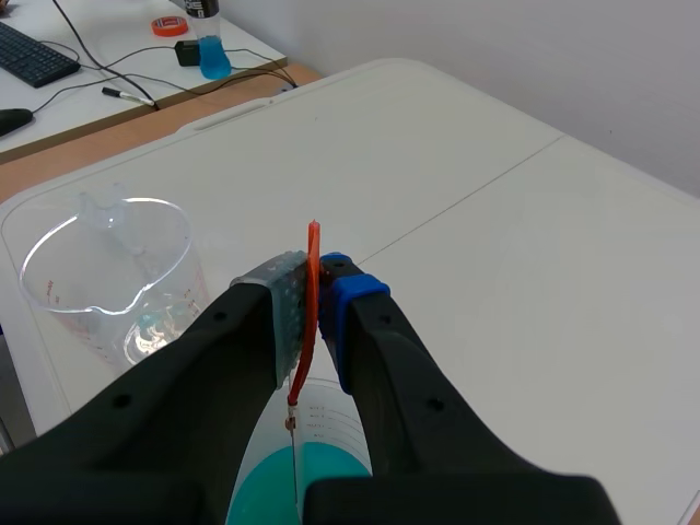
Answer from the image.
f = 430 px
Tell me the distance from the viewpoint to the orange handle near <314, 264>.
120 mm

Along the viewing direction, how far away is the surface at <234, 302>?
94 mm

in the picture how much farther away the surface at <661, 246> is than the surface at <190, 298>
117 mm

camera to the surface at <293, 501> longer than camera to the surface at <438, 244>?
No

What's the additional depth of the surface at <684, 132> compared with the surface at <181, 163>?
68 mm

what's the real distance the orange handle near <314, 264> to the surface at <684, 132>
577 mm

